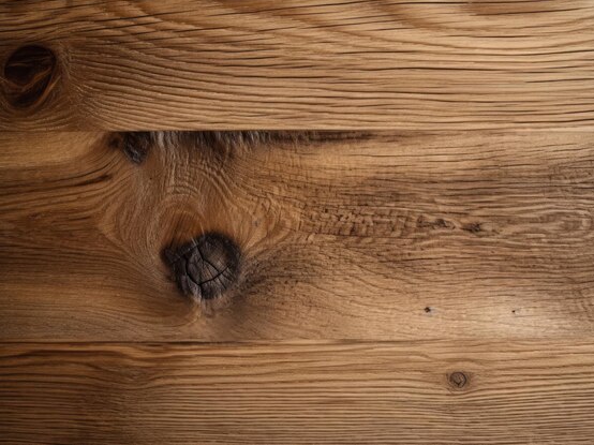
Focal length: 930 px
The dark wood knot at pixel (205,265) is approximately 36 mm in width.
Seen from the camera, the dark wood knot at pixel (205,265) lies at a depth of 499 mm.
